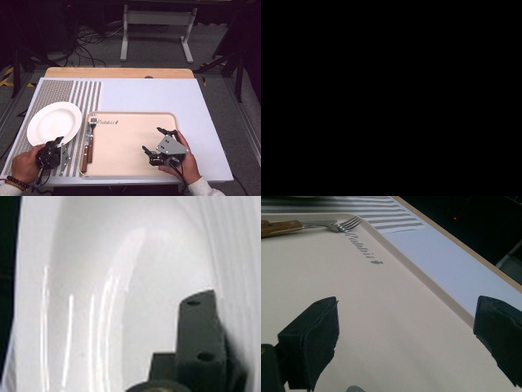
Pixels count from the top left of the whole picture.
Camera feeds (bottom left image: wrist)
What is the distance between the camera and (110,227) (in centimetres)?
20.9

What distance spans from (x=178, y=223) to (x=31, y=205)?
0.320 feet

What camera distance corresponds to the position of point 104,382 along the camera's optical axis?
0.218 meters

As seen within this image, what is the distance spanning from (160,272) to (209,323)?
9.3cm

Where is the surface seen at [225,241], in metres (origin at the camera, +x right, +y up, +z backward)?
(0.019, 0.011, -0.090)

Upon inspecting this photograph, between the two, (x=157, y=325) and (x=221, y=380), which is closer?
(x=221, y=380)

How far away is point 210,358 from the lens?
0.277 feet

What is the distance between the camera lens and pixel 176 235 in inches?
6.91

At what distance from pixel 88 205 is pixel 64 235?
2.2 centimetres

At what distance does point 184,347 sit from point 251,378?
0.051ft

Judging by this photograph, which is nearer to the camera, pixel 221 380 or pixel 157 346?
pixel 221 380

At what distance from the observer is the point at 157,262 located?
0.620ft

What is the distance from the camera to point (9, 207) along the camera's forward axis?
1.726 meters

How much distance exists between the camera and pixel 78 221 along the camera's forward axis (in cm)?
21.8

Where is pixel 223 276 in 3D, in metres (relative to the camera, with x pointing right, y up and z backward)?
(0.020, 0.004, -0.092)

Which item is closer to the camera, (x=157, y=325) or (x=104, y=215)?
(x=157, y=325)

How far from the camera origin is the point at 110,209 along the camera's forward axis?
205 mm
